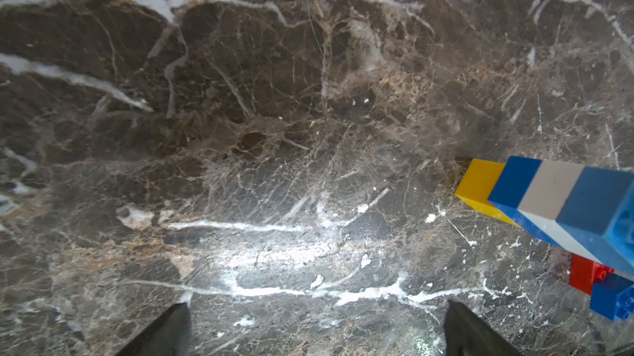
(1) Could you tell me how far to the left or right the blue block at (615,296) is from the fingers in mm?
Solution: Right: 297 millimetres
(2) What's the along-axis gap between the gripper tips and the blue block at (615,296) in mm?
Solution: 112 millimetres
